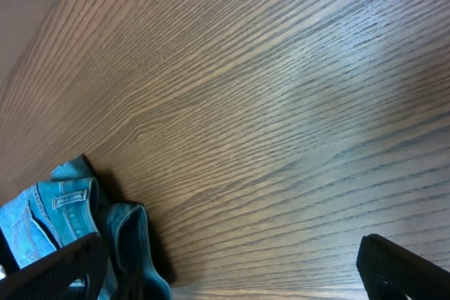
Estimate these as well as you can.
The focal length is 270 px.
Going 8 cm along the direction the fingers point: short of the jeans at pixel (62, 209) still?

yep

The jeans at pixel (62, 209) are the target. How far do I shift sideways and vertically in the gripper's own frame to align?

left 20.4 cm / down 12.7 cm

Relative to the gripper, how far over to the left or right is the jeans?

left 20.4 cm

